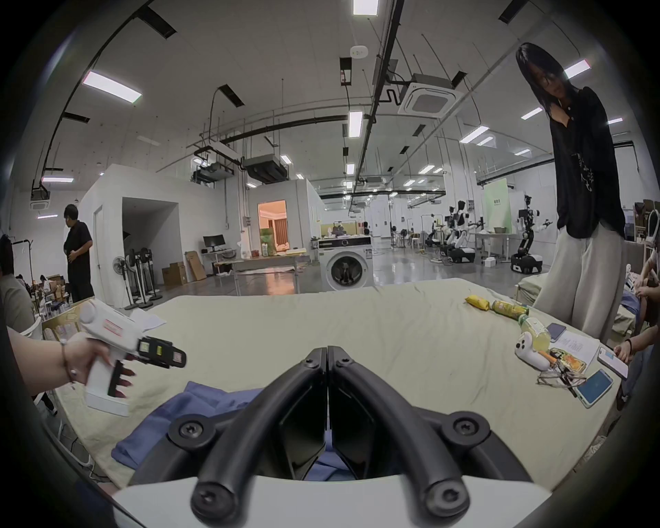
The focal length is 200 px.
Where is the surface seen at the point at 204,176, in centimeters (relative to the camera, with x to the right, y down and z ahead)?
(-416.5, -289.0, 515.4)

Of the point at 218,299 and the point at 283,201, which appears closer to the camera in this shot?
the point at 218,299

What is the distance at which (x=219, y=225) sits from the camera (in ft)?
20.169

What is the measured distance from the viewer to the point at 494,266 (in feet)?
11.095

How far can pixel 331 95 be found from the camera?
14.583 feet

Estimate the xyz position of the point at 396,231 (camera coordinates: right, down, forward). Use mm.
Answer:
(2774, -1373, 7854)

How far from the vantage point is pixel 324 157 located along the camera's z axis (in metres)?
8.347

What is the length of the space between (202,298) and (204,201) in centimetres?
581.2

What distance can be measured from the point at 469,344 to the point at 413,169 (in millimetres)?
9338

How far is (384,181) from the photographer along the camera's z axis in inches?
314.87

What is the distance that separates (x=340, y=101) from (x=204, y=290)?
661.8 cm

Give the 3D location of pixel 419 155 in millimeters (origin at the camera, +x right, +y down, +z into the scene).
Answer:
(4157, -5053, 7546)

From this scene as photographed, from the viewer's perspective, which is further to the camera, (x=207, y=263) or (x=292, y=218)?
(x=292, y=218)

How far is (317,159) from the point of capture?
330.42 inches

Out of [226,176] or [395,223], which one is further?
[395,223]

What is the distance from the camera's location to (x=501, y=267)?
3.188m

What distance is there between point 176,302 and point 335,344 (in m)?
1.133

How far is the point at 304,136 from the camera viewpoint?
701.7cm

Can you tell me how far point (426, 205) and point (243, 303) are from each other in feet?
28.223

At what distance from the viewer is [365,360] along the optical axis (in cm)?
46.0

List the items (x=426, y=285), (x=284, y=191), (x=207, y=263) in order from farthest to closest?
1. (x=284, y=191)
2. (x=207, y=263)
3. (x=426, y=285)

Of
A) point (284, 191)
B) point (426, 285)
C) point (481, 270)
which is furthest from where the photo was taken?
point (284, 191)

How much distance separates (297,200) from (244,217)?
206.3cm
